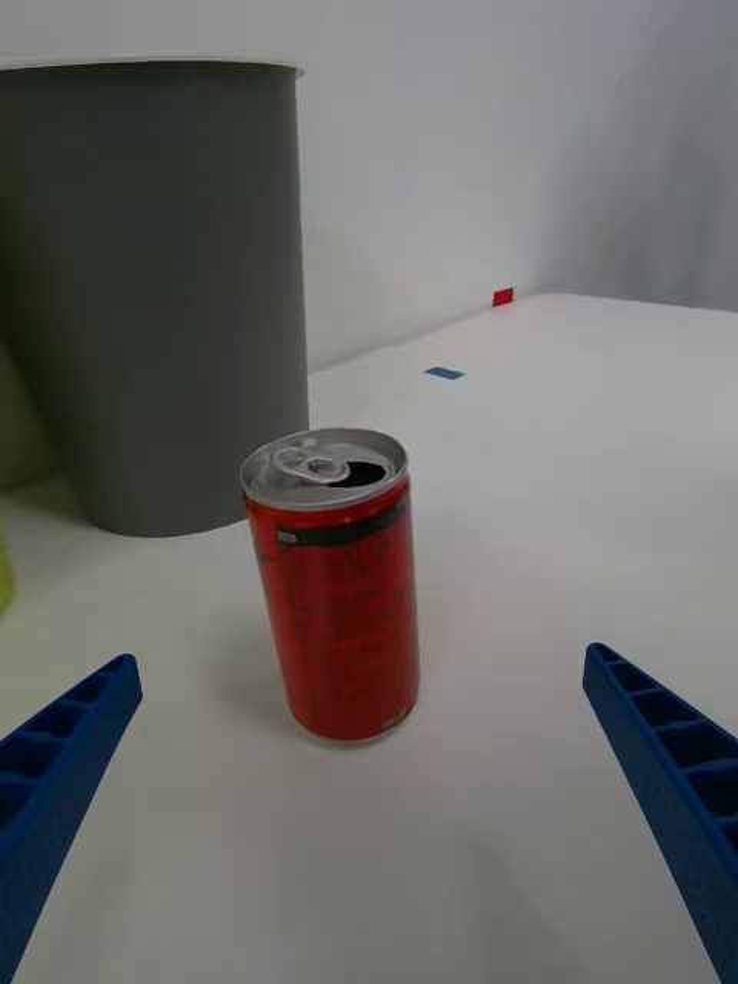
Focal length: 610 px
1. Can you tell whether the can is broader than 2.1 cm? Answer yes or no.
yes
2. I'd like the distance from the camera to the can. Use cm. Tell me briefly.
Along the camera's viewing axis, the can is 18.0 cm out.
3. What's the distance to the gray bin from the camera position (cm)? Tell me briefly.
The gray bin appears at a camera distance of 28.2 cm.
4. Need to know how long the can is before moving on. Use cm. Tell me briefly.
A ruler laid along the can would read about 11.2 cm.
